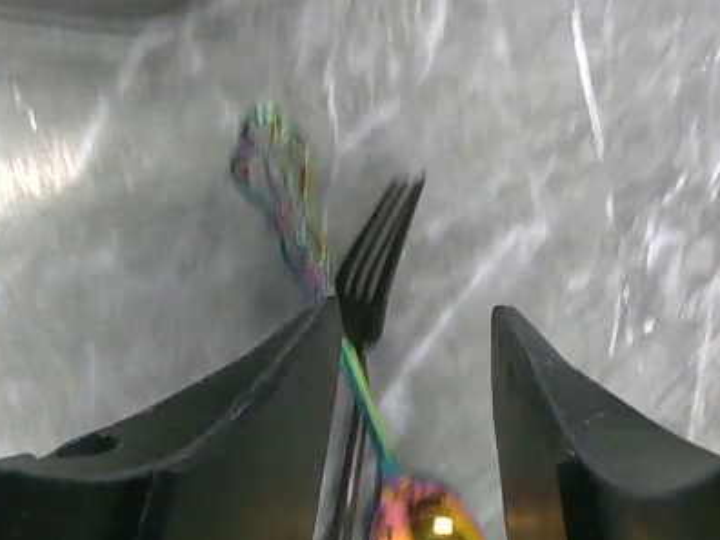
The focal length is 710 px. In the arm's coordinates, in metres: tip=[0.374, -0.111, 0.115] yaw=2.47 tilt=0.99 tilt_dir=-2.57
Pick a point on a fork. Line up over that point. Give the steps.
Fork: at (364, 277)
Where the gripper would land: (290, 294)
Offset right in the image ≈ 0.025 m
Offset up in the image ≈ 0.006 m
Image right, in the arm's axes = (cos(yaw), sin(yaw)) = (cos(2.47), sin(2.47)) = (-0.783, 0.622)
Image up, in the arm's axes = (-sin(yaw), cos(yaw)) = (-0.622, -0.783)
Move = offset right * image right + offset up * image up = 0.025 * (-0.783, 0.622) + 0.006 * (-0.622, -0.783) = (-0.023, 0.011) m
New position = tip + move = (0.374, -0.111) + (-0.023, 0.011) = (0.351, -0.100) m
Distance to move = sqrt((-0.023)^2 + 0.011^2) = 0.025 m
Lined up already (within 0.02 m)? 0.025 >= 0.02, so no
